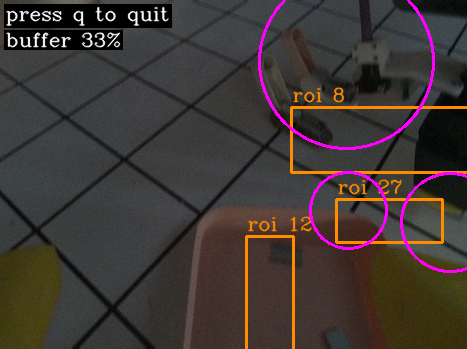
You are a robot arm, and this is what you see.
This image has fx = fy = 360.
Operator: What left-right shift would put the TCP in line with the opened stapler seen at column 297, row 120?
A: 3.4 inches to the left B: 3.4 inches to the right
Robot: B
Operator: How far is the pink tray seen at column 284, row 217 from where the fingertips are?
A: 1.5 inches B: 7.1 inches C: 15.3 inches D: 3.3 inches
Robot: B
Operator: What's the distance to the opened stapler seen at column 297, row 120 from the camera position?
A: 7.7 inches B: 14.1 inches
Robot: B
